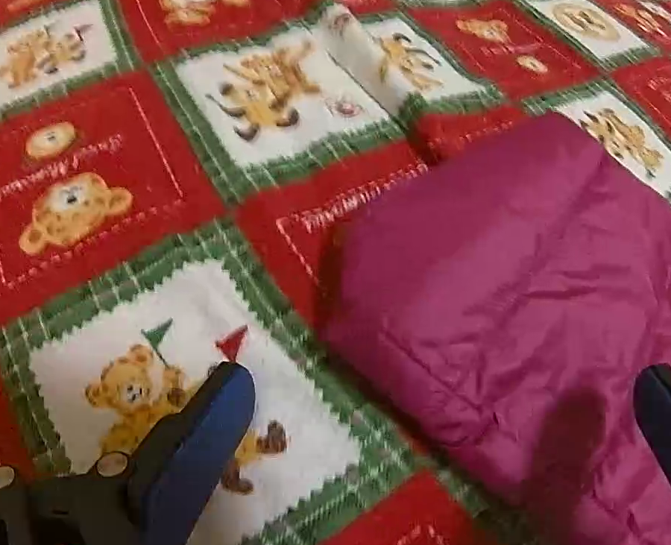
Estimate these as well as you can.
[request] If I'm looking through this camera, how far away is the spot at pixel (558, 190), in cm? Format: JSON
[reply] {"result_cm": 14}
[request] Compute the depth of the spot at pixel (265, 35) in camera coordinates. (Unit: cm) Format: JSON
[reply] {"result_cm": 20}
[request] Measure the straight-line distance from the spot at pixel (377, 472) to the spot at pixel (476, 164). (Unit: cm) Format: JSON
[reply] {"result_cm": 10}
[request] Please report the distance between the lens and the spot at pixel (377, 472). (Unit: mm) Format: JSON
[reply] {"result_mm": 108}
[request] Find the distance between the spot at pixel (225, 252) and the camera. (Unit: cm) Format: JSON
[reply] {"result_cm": 14}
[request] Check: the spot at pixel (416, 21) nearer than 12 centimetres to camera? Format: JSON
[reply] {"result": false}
